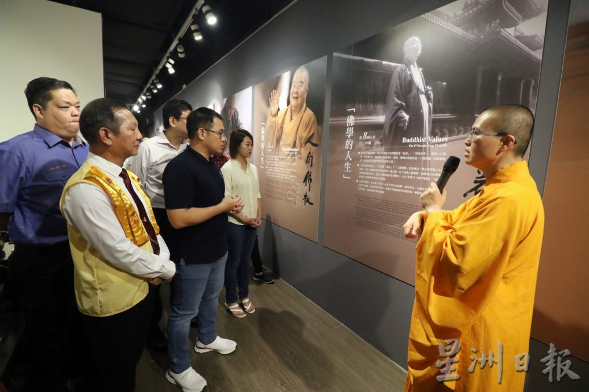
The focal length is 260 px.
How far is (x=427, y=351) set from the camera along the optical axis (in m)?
1.07

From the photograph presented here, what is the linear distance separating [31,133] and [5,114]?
1703mm

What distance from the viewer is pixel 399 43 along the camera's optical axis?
1.75 meters

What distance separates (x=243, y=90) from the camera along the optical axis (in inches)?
152

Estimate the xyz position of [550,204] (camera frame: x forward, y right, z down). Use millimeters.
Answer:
(1213, 1184, 41)

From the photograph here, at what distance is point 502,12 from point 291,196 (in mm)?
2162

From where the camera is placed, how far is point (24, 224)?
141 centimetres

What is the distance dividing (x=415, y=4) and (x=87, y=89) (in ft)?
10.7

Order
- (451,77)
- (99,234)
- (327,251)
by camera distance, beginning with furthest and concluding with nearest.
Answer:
(327,251), (451,77), (99,234)

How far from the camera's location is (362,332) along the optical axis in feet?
7.14

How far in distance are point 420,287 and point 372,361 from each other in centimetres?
122

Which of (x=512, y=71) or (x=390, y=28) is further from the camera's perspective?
(x=390, y=28)

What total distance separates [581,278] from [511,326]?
0.53 meters

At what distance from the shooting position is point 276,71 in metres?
3.10

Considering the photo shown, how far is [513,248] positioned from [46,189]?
2189 millimetres

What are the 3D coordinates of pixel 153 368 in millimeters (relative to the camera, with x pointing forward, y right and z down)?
(1843, -994, 1219)

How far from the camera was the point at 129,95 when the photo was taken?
36.2 ft

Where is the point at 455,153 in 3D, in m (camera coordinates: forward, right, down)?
(1.49, 0.92, -0.24)

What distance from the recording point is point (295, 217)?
292cm

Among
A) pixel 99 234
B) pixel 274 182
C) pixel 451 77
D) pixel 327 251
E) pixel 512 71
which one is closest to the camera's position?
pixel 99 234

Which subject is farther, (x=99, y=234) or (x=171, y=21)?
(x=171, y=21)

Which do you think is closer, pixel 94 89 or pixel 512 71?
pixel 512 71

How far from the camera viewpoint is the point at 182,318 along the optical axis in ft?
5.20
